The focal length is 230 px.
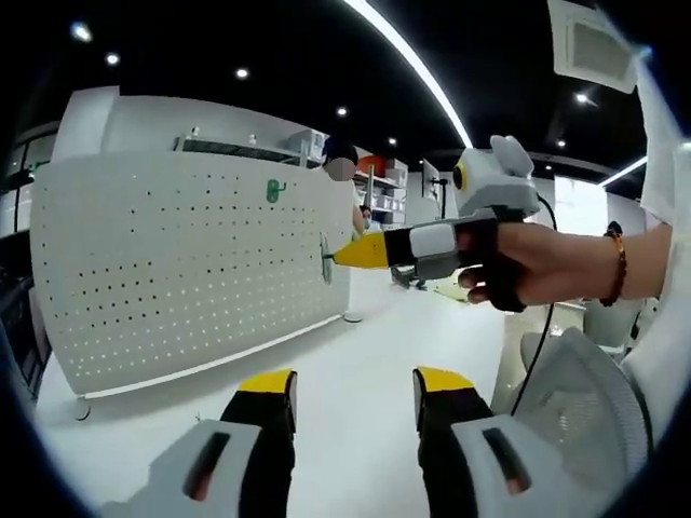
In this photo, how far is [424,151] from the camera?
4.94m

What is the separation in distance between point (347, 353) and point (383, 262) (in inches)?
13.14

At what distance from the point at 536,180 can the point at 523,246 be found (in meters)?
6.16

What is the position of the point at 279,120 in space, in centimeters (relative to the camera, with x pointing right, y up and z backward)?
(-108.2, 216.0, -281.3)

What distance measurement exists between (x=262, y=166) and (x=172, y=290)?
0.27m

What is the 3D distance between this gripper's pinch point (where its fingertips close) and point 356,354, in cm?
34.2

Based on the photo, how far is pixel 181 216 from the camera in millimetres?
272

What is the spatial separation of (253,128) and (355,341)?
10.383 feet

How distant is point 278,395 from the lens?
8.2cm

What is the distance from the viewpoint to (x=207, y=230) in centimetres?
31.2

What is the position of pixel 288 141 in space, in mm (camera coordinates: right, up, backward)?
(-914, 1791, -2916)

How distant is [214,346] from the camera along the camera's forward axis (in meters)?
0.34

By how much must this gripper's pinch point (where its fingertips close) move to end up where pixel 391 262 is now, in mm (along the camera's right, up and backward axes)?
(32, 51, -41)

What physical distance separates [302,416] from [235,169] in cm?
40.0

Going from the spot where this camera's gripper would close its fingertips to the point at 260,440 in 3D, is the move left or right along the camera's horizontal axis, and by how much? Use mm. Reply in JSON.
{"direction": "left", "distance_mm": 26}

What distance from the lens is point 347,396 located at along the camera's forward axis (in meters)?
0.32

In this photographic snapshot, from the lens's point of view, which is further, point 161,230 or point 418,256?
point 161,230

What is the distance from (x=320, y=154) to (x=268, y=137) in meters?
0.81

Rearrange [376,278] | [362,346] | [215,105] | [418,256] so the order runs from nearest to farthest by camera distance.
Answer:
[418,256], [362,346], [376,278], [215,105]

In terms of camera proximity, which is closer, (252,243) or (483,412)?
(483,412)

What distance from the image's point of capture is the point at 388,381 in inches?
13.93

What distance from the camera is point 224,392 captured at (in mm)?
282

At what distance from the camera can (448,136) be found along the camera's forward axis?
3949mm

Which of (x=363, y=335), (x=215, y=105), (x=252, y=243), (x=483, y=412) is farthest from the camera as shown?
(x=215, y=105)

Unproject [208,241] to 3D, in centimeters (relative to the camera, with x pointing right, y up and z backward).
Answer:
(-23.0, 3.7, -31.7)

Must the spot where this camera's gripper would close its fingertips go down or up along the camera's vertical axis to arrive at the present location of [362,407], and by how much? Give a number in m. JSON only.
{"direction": "down", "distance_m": 0.162}

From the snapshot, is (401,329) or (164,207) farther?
(401,329)
